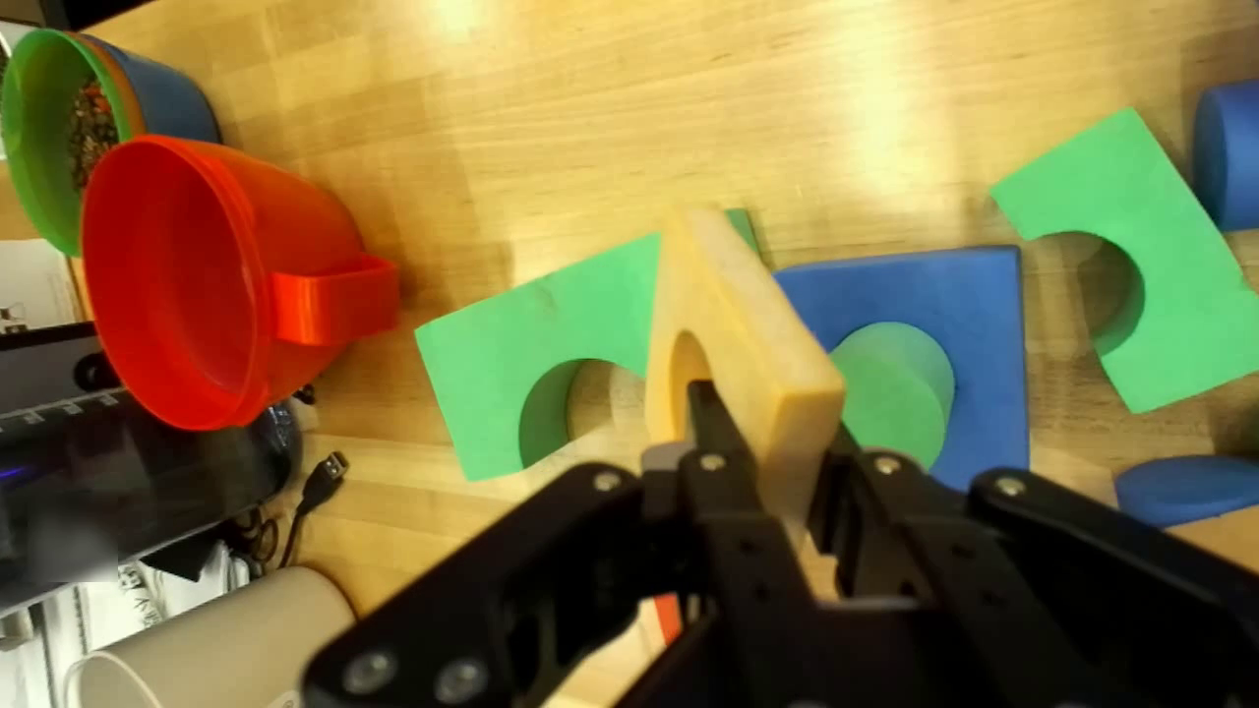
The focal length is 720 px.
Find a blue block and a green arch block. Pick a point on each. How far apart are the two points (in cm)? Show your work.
Blue block: pixel (946, 291), depth ≈ 21.6 cm
Green arch block: pixel (1104, 188), depth ≈ 18.9 cm
Offset in the image plane ≈ 3.9 cm
Depth offset = 21.6 - 18.9 = 2.7 cm
Distance = √(offset in the image plane² + depth offset²) = √(3.9² + 2.7²) = 4.7 cm
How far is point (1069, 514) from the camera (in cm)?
11.2
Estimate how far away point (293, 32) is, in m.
0.372
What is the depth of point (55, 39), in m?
0.393
